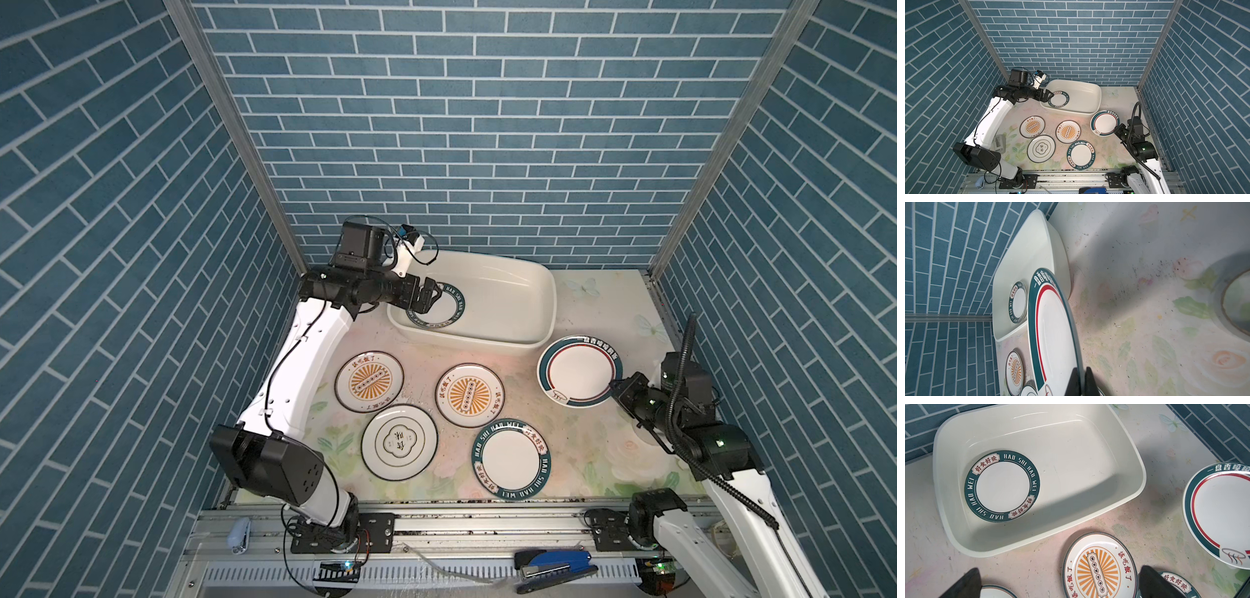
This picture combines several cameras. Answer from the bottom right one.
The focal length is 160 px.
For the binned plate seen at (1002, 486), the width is 18.3 centimetres.
